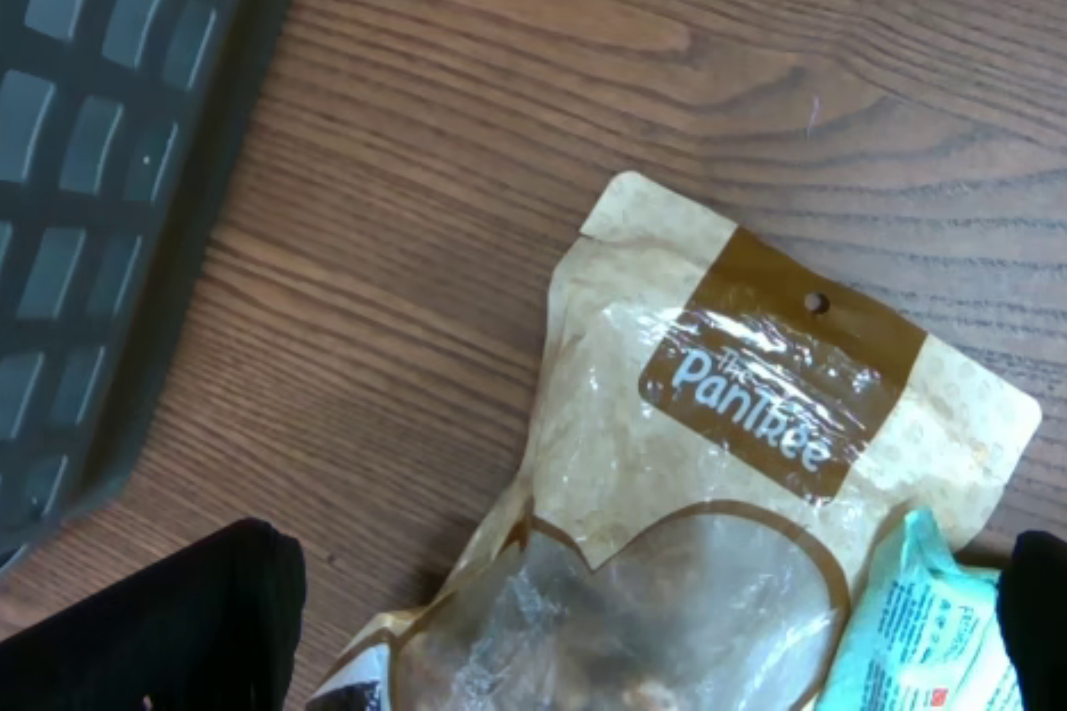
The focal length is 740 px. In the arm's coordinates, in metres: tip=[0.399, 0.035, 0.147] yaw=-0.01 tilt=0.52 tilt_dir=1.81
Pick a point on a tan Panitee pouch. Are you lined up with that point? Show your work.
Tan Panitee pouch: pixel (760, 415)
Where the gripper would land: (696, 434)
Offset right in the image ≈ 0.019 m
Offset up in the image ≈ 0.005 m
Image right, in the arm's axes = (cos(yaw), sin(yaw)) = (cos(-0.01), sin(-0.01)) = (1.000, -0.010)
Image up, in the arm's axes = (-sin(yaw), cos(yaw)) = (0.010, 1.000)
Move = offset right · image right + offset up · image up = 0.019 · (1.000, -0.010) + 0.005 · (0.010, 1.000) = (0.019, 0.005) m
Goal = tip + move = (0.399, 0.035) + (0.019, 0.005) = (0.418, 0.040) m
Length of the move = √(0.019² + 0.005²) = 0.01965 m
Lined up (within 0.02 m)? 0.01965 < 0.02, so yes
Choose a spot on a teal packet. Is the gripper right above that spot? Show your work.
Teal packet: pixel (922, 657)
Where the gripper would land: (696, 434)
Offset right in the image ≈ 0.064 m
Offset up in the image ≈ -0.059 m
Image right, in the arm's axes = (cos(yaw), sin(yaw)) = (cos(-0.01), sin(-0.01)) = (1.000, -0.010)
Image up, in the arm's axes = (-sin(yaw), cos(yaw)) = (0.010, 1.000)
Move = offset right · image right + offset up · image up = 0.064 · (1.000, -0.010) + (-0.059) · (0.010, 1.000) = (0.063, -0.060) m
Goal = tip + move = (0.399, 0.035) + (0.063, -0.060) = (0.462, -0.025) m
Length of the move = √(0.063² + (-0.060)²) = 0.087 m
Lined up (within 0.02 m)? 0.087 ≥ 0.02, so no
